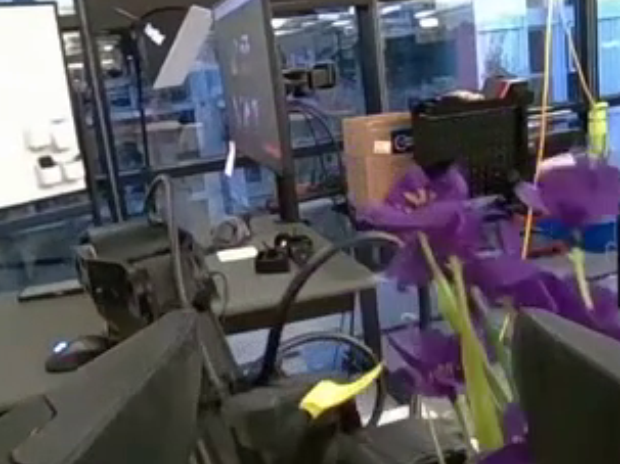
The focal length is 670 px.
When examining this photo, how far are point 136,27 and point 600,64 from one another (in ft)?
10.197

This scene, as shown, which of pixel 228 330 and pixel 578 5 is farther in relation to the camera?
pixel 578 5

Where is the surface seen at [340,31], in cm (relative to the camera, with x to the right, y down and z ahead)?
(17.5, -114.4, 377.9)

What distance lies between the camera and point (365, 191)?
2.524 metres

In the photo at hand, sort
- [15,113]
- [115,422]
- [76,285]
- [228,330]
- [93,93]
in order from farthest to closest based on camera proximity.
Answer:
[93,93]
[15,113]
[76,285]
[228,330]
[115,422]

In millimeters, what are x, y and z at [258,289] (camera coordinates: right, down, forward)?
(-87, 98, 1139)

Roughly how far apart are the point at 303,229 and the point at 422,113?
112.9cm

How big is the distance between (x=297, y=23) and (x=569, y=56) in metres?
1.931

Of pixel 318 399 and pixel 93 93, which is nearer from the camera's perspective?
pixel 318 399

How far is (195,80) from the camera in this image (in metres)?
3.468

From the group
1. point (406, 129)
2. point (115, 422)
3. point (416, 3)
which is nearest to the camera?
point (115, 422)

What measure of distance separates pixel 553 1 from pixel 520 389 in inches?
187.09

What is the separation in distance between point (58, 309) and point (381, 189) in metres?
1.424

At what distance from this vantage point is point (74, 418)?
68mm

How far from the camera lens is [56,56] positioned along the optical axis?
3.047 meters

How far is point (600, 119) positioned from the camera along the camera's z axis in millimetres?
3084

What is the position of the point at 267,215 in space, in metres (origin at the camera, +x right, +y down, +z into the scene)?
(-0.106, -0.041, 1.640)

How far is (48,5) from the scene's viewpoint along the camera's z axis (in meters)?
3.003

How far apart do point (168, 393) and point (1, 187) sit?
317.6cm

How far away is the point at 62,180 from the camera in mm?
3105

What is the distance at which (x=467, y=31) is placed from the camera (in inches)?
162.61

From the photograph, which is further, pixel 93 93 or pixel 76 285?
pixel 93 93

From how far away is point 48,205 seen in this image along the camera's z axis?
3.095 metres
